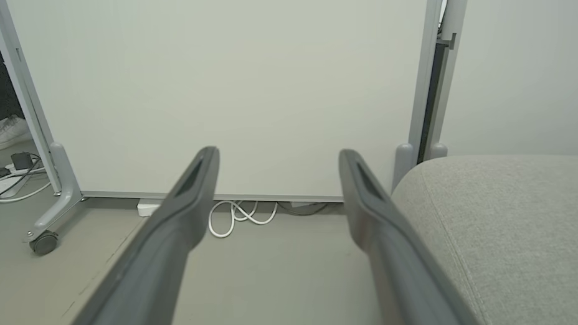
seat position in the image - 557,231
